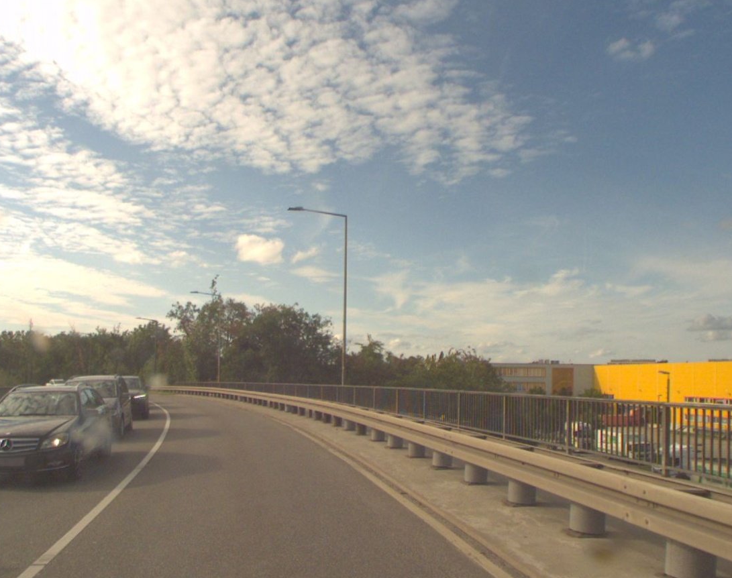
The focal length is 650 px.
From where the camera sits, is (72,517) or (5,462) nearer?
(72,517)

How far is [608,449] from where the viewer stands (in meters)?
10.5

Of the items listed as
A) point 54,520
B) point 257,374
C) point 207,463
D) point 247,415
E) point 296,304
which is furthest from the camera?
point 296,304

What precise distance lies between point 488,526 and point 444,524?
0.49 metres

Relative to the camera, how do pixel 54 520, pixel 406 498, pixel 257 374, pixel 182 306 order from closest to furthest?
pixel 54 520
pixel 406 498
pixel 257 374
pixel 182 306

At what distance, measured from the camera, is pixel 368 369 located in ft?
213

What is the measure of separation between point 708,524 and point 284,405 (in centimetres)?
2307

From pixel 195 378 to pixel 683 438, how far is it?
57581 millimetres

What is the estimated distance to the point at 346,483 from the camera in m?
8.78

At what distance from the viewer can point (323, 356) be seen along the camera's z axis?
57.2m

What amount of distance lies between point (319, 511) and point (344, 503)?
0.62 m

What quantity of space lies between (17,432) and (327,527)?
511 centimetres

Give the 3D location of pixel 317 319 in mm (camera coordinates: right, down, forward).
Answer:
(-4484, 2696, 59308)

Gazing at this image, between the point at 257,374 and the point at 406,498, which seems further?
the point at 257,374

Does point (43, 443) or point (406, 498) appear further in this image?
point (43, 443)

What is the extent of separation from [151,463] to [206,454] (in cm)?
145

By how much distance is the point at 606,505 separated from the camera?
4.92 metres

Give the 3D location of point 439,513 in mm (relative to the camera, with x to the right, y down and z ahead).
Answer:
(769, 2366, 6944)

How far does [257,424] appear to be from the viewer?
1950 centimetres

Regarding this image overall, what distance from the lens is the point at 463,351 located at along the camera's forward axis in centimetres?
6964

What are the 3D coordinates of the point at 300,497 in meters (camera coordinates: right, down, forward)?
(-0.80, 2.54, 7.80)

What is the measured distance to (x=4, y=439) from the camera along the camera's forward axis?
845 centimetres

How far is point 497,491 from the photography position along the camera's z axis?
7756mm
